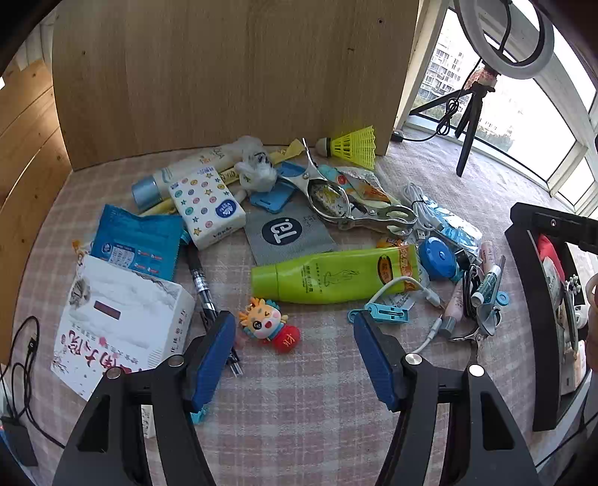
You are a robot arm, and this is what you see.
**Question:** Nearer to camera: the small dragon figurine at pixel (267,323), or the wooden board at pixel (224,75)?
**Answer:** the small dragon figurine

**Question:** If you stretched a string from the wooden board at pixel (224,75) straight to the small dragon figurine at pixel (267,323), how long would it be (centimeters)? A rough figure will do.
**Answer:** 28 cm

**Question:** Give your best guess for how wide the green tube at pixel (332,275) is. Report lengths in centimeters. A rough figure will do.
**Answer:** 4 cm

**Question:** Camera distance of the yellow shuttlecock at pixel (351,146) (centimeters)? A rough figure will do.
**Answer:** 26 cm

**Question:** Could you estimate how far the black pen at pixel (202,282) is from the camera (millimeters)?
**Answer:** 177 mm

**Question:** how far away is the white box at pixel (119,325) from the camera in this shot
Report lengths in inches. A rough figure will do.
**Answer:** 5 in

